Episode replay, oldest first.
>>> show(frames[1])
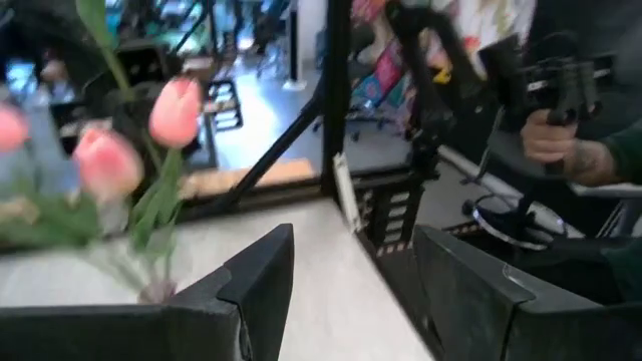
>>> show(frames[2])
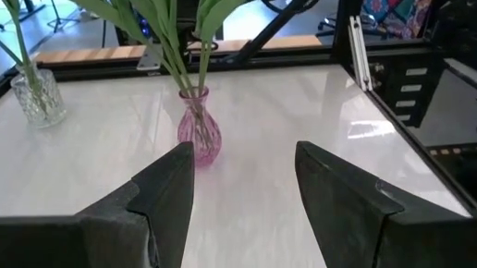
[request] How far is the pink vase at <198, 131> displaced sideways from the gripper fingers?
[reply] 3.6 cm to the left.
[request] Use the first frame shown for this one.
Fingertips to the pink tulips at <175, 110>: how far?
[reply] 18.8 cm.
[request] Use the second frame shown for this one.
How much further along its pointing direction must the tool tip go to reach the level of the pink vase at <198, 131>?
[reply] 25.7 cm.
